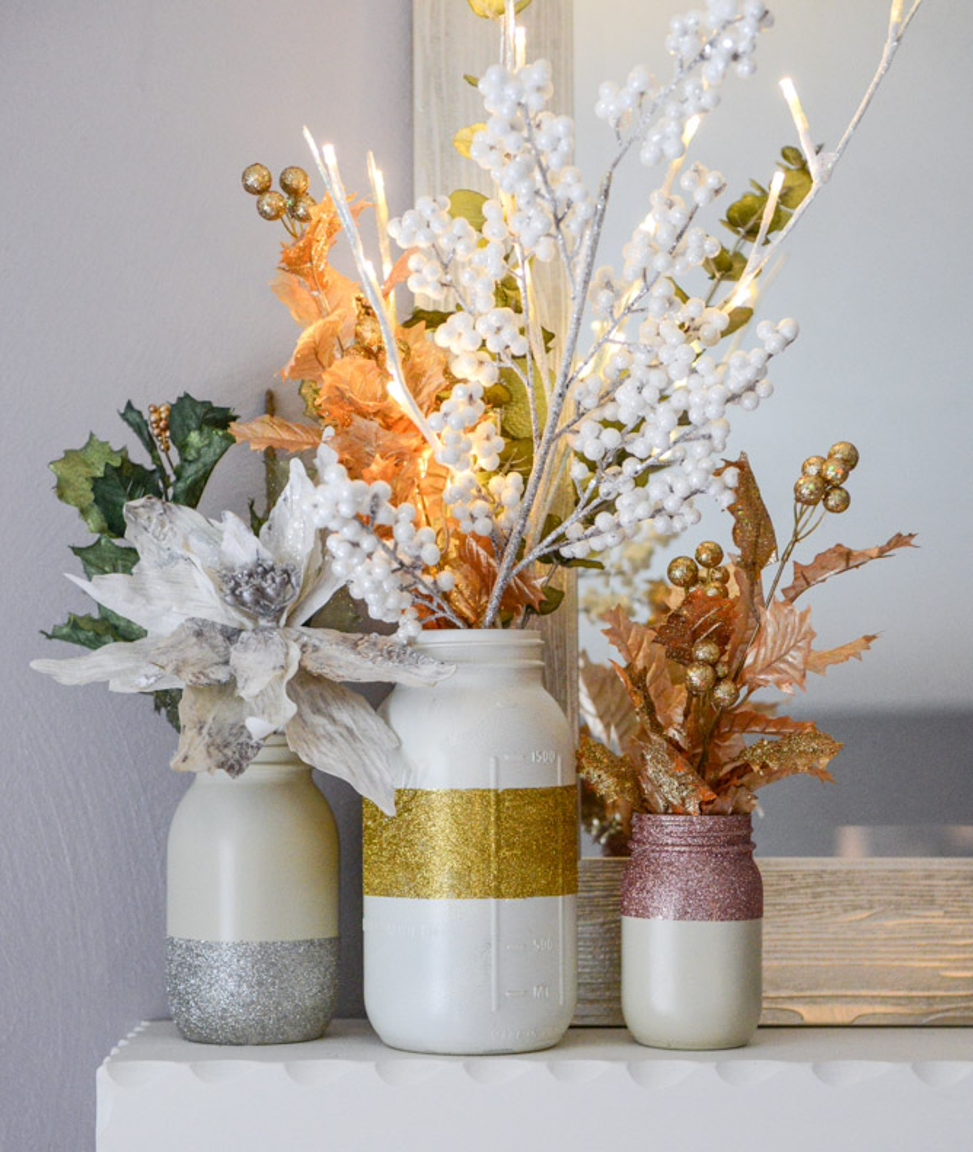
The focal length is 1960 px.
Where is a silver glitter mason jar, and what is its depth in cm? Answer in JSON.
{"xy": [254, 905], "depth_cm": 108.4}
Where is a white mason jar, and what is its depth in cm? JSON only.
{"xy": [474, 857], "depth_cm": 106.2}
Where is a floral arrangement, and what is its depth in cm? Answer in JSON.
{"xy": [220, 608], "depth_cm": 106.2}
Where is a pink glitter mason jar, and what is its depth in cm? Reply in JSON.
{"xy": [692, 934], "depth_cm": 107.6}
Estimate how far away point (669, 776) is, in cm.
108.6
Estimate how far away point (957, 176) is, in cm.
123.8
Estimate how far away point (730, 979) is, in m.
1.08
